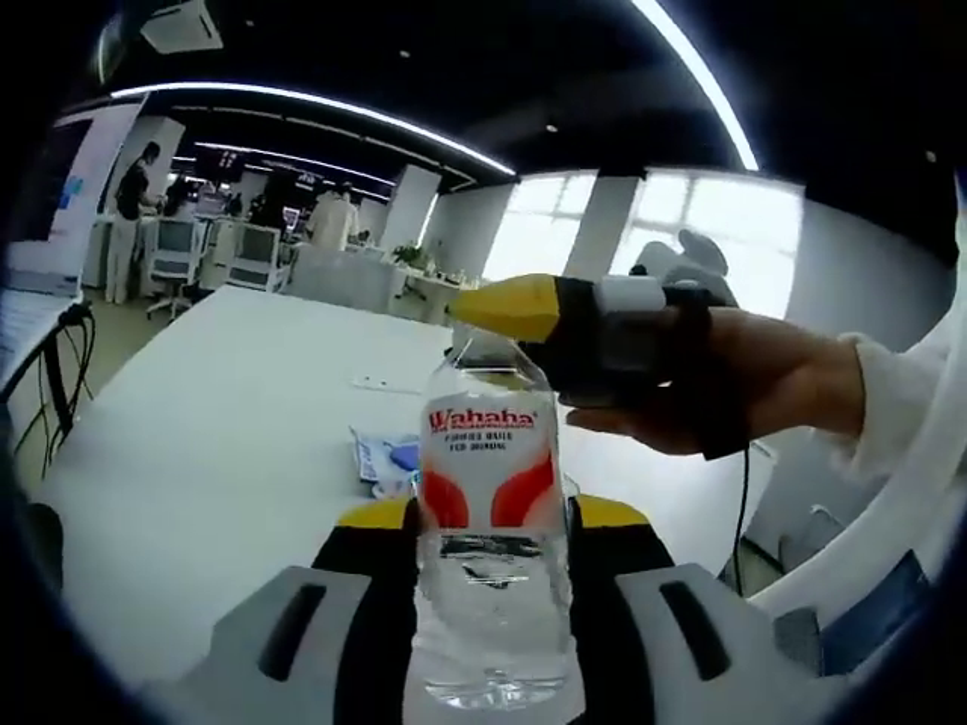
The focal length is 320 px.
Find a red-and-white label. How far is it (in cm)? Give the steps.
Location: (488, 449)
Opposite edges: (422, 462), (555, 462)
Size in the image = 555 - 422 = 133 px
Real size: about 4.5 cm
Distance from the camera = focal length * real size / size in the image = 320 * 4.5 / 133 = 10.8 cm
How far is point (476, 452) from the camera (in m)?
0.098
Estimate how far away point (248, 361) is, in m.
0.452
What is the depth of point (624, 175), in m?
2.877
